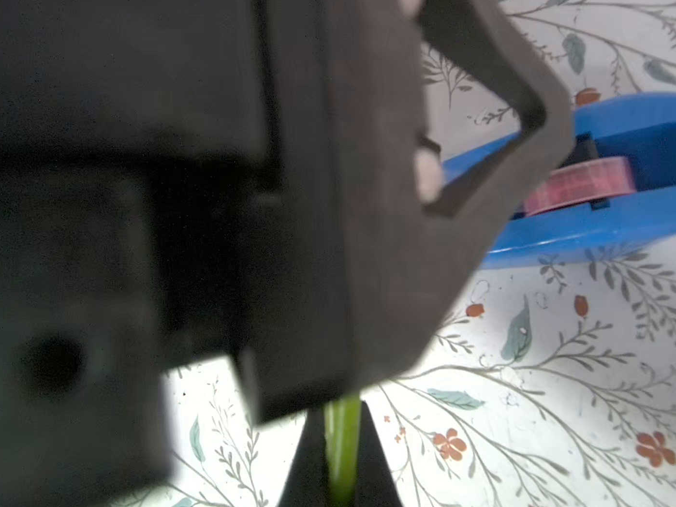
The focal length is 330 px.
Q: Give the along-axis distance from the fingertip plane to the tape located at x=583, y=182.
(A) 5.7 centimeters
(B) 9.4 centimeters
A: A
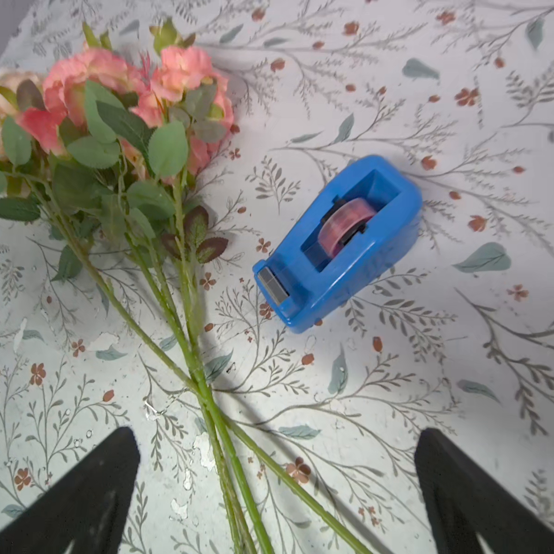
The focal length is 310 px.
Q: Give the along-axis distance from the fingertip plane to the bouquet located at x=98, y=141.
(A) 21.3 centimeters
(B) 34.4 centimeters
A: A
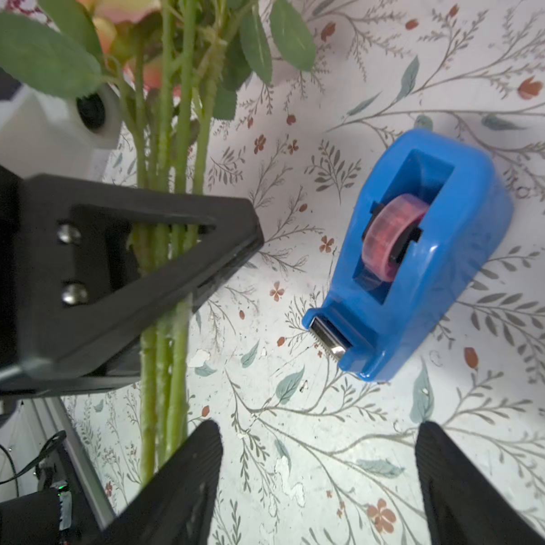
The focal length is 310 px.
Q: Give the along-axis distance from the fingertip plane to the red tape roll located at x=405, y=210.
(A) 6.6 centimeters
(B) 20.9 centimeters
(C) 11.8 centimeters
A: A
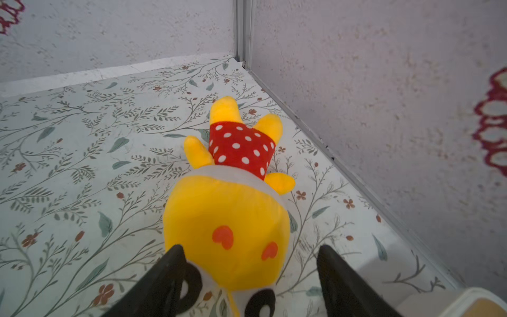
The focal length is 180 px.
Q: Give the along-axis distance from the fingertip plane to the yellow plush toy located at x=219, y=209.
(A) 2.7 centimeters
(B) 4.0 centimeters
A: B
